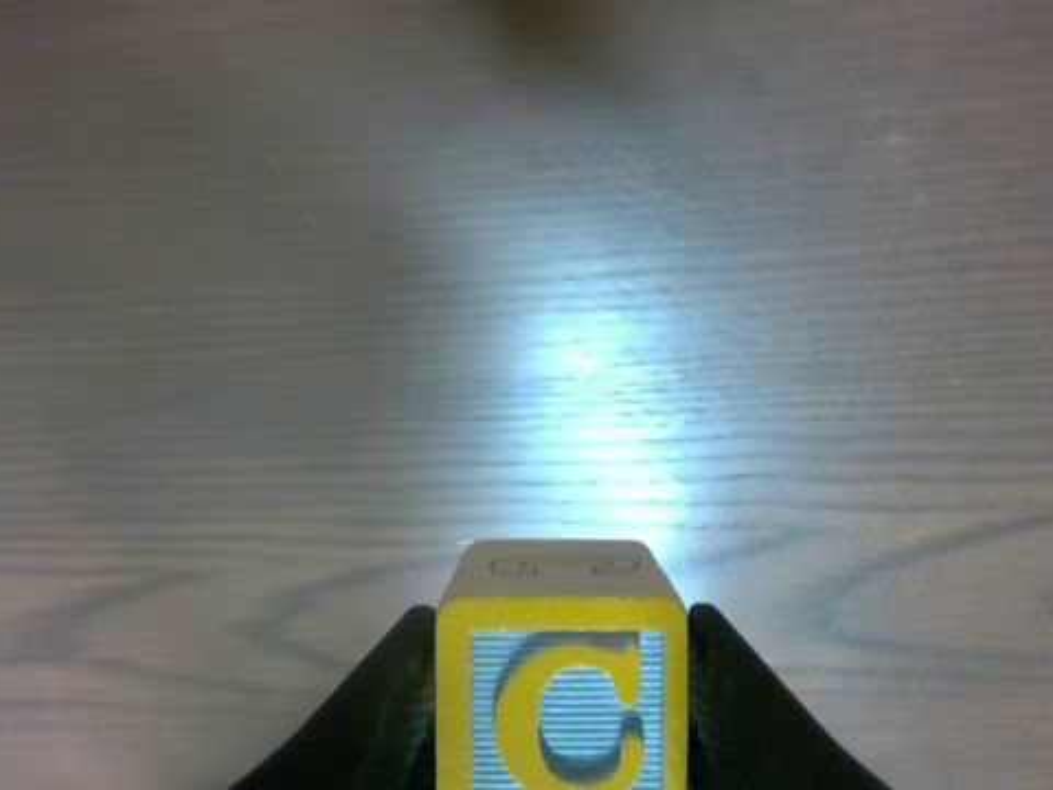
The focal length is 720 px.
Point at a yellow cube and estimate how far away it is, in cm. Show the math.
Pixel: (560, 622)
Endpoints: (437, 664), (685, 664)
Span in pixels = 685 − 437 = 248 px
Real span ≈ 2.8 cm
Distance from the camera = focal length × real span / span in pixels = 720 × 2.8 / 248 = 8.1 cm
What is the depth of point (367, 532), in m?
0.244
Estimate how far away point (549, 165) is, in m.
0.176
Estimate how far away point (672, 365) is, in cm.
20.6
